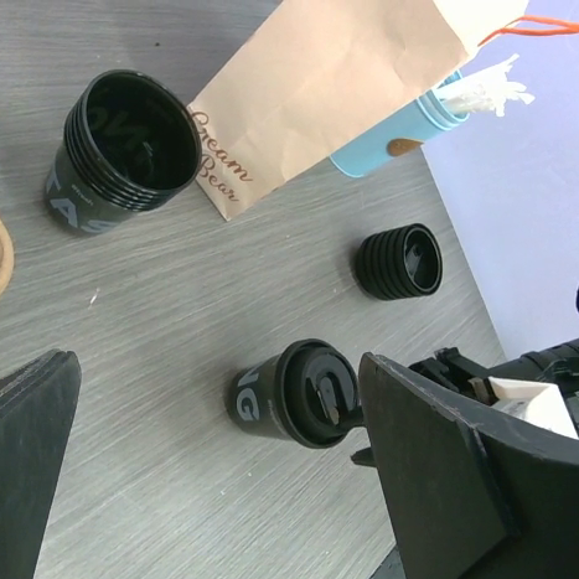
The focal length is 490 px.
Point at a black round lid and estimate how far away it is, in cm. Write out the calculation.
Position in the image: (321, 384)
Endpoints: (322, 344), (322, 443)
Span in pixels = 443 - 344 = 99 px
Real span ≈ 7.9 cm
Depth = focal length × real span / span in pixels = 490 × 7.9 / 99 = 39.1 cm
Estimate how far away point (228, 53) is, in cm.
58.7
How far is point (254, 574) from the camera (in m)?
0.430
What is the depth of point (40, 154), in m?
0.406
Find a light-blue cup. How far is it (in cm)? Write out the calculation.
Position in the image: (423, 118)
Endpoints: (343, 171), (444, 108)
Span in pixels = √((444 - 343)² + (171 - 108)²) = 119 px
Real span ≈ 15.0 cm
Depth = focal length × real span / span in pixels = 490 × 15.0 / 119 = 61.8 cm
